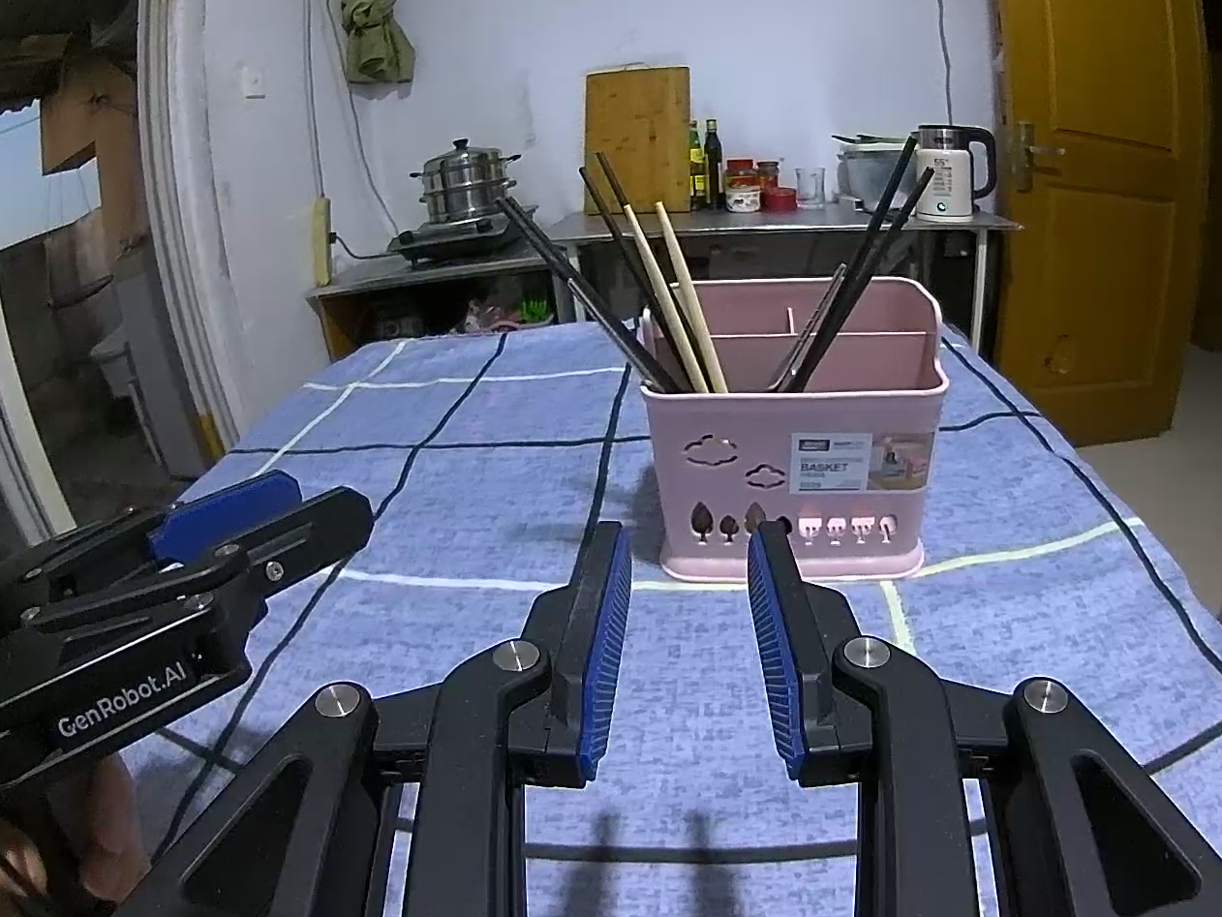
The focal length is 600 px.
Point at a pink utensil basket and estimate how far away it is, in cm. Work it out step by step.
Position in the image: (836, 457)
Opposite edges: (651, 434), (939, 425)
Apparent span = sqrt((939 - 651)**2 + (434 - 425)**2) = 288 px
Physical span ~ 13.7 cm
Depth = focal length * physical span / apparent span = 600 * 13.7 / 288 = 28.5 cm
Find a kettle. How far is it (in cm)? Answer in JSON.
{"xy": [949, 198], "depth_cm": 125.2}
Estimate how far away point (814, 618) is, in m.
0.09
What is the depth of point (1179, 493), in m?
1.30
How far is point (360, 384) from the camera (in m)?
0.62
